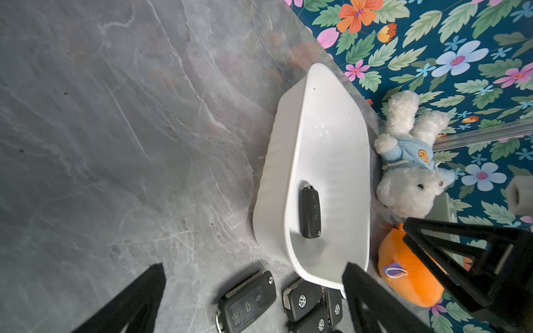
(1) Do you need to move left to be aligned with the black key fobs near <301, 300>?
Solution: No.
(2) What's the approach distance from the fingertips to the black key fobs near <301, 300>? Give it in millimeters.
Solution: Roughly 70 mm.
